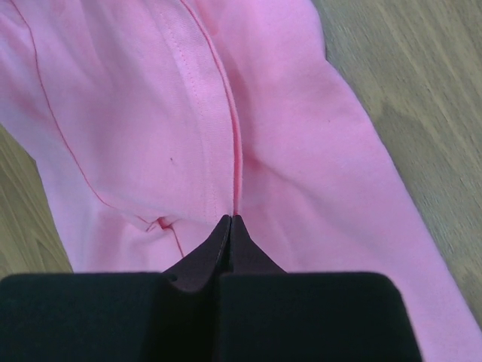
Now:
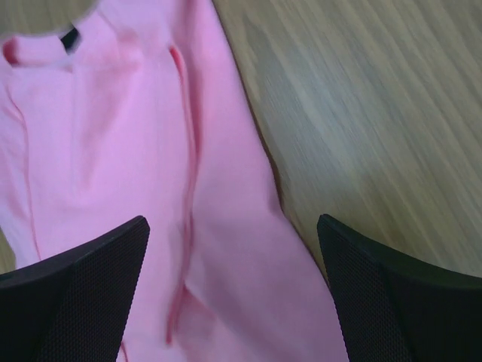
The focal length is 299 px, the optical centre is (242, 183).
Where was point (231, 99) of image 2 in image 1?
out of view
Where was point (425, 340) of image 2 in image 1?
on the gripper
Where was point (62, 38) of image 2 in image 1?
out of view
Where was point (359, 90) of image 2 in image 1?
out of view
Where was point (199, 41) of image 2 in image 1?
out of view
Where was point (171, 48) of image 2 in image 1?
out of view
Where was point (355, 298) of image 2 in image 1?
on the gripper
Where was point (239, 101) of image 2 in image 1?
out of view
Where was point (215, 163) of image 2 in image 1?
out of view
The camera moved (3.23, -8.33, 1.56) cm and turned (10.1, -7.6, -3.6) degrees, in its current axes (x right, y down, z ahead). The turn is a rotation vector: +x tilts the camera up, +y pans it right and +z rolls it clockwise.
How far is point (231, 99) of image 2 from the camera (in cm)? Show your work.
In image 1: out of view, so can't triangulate
Estimated depth ≈ 16.9 cm
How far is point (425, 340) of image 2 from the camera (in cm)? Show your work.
In image 1: it moves with the camera, so can't triangulate
Estimated depth ≈ 6.5 cm
